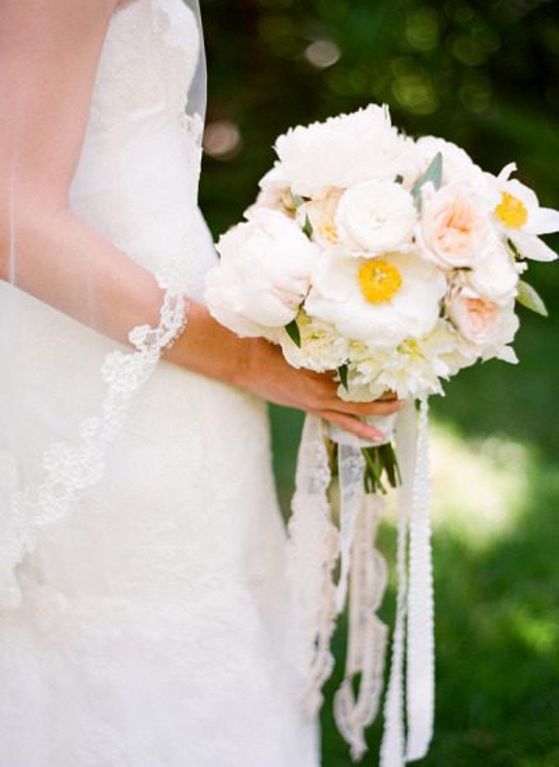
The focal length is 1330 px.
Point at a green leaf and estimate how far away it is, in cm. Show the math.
Pixel: (426, 178)
Edge pixels: (415, 208), (442, 155)
Span in pixels = √((442 - 415)² + (208 - 155)²) = 59 px
Physical span ≈ 5.7 cm
Distance from the camera = focal length · physical span / span in pixels = 1330 · 5.7 / 59 = 128.5 cm
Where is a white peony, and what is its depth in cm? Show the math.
Pixel: (343, 154)
Edge pixels: (262, 179), (414, 143)
Span in pixels = √((414 - 262)² + (179 - 143)²) = 156 px
Physical span ≈ 14.9 cm
Distance from the camera = focal length · physical span / span in pixels = 1330 · 14.9 / 156 = 127.0 cm
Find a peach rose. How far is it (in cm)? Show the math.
Pixel: (456, 227)
Edge pixels: (447, 185), (463, 266)
Span in pixels = √((463 - 447)² + (266 - 185)²) = 83 px
Physical span ≈ 7.5 cm
Distance from the camera = focal length · physical span / span in pixels = 1330 · 7.5 / 83 = 120.2 cm
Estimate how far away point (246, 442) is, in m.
1.429
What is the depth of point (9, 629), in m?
1.378
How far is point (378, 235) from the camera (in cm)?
119.8
